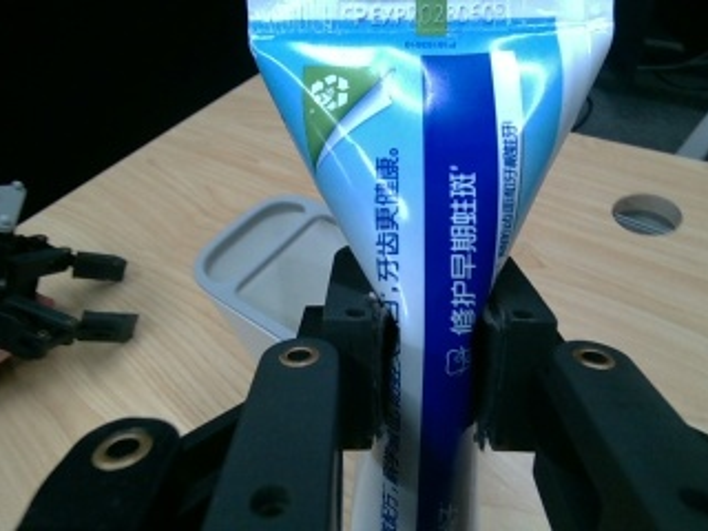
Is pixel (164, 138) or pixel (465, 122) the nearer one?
pixel (465, 122)

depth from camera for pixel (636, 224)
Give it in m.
0.364 metres

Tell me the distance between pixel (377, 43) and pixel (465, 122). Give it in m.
0.019 metres

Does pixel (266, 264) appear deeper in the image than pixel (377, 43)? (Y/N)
Y

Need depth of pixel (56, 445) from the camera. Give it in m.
0.335 metres

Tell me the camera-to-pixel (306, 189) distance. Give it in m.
0.475 metres

